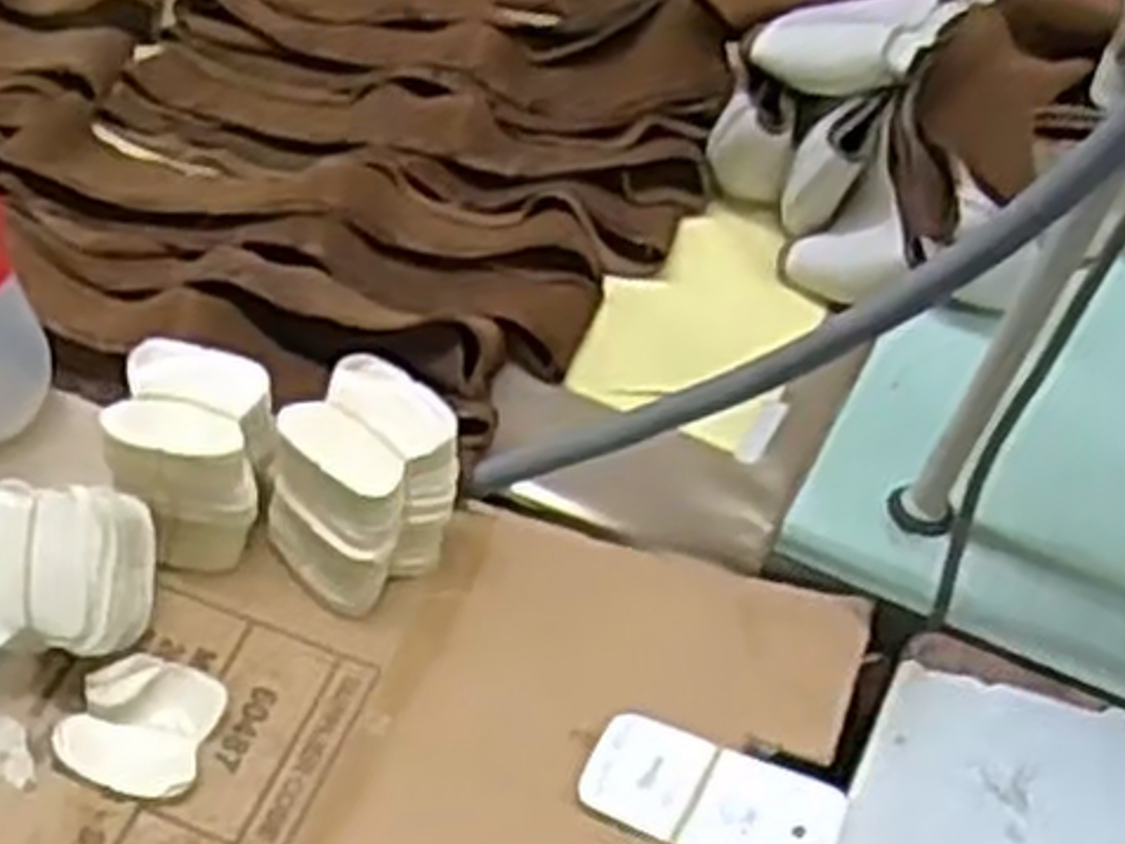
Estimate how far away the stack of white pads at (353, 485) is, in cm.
79.7
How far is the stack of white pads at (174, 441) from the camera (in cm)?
80.5
